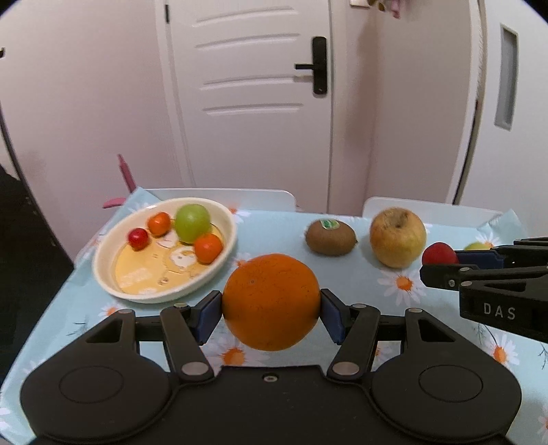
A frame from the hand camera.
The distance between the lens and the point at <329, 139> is 112.4 cm.
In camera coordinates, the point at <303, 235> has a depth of 34.8 cm.
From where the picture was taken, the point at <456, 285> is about 12.8 cm away.
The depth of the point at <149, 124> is 101.6 cm.
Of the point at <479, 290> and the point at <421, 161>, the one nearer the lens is the point at <479, 290>.
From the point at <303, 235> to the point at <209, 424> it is 31.5 cm.
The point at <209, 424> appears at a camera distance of 4.2 cm.
